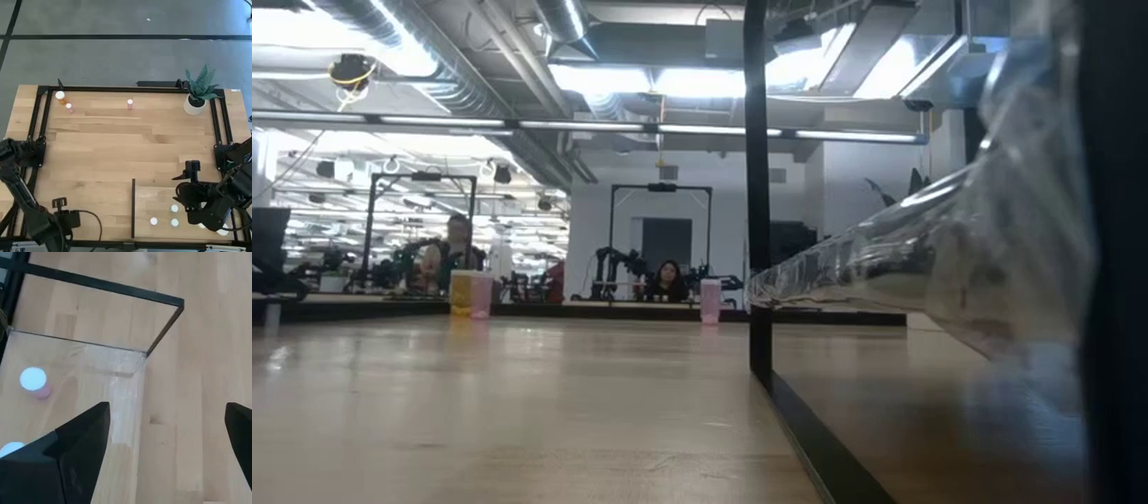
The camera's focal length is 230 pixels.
Relative to the camera, the spot at pixel (9, 354) sits at a depth of 319 mm.
Straight-line distance, the spot at pixel (129, 325) to the spot at pixel (242, 411): 345 mm.
The range from the camera to the spot at pixel (163, 269) is 468 mm.
As far as I can tell, the spot at pixel (242, 411) is 92 mm from the camera.
A straight line from the spot at pixel (163, 269) to the spot at pixel (9, 354) would be 339 mm long.
